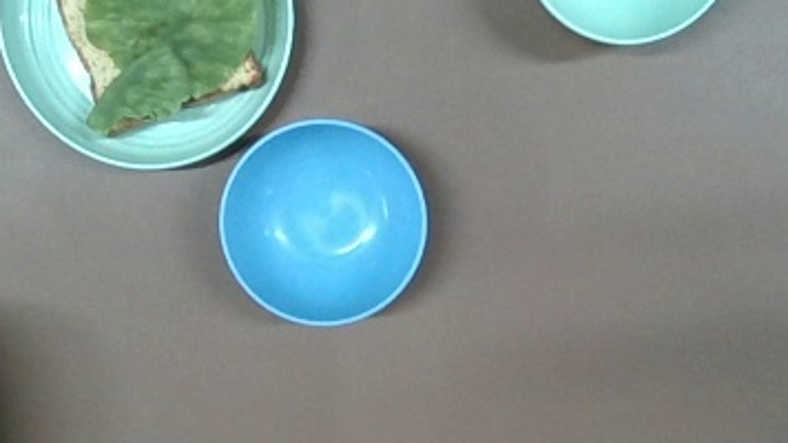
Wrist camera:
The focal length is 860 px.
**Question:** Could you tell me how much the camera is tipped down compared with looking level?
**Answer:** 84°

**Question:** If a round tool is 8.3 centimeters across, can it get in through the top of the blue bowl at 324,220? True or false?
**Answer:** true

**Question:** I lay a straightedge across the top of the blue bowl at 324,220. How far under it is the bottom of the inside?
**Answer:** 4.1 centimeters

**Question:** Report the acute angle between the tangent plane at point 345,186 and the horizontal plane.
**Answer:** 15°

